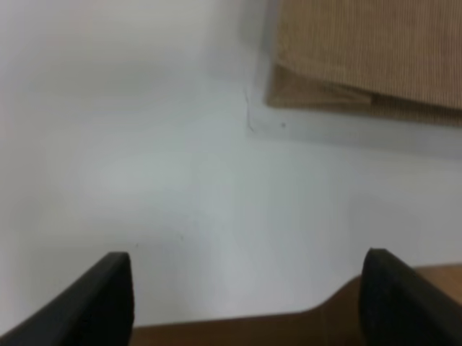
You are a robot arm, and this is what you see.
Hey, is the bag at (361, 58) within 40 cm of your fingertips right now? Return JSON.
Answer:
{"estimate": true}
